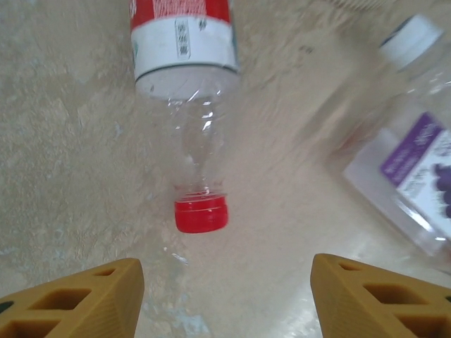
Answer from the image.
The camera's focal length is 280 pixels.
Q: Gripper-to-red-capped bottle at (x=189, y=105) alignment offset, please. A rough figure will do.
A: 2 cm to the left, 4 cm up
Q: Relative to the hand, does the purple-label bottle at (x=415, y=176) fall on the left or right?
A: Right
Q: How far forward must the end effector still travel before its fingertips come level with the red-capped bottle at (x=189, y=105)? A rough figure will do.
A: 8 cm
Q: What advance is still needed to bring the fingertips level with the purple-label bottle at (x=415, y=176)? A rough figure will do.
A: 8 cm
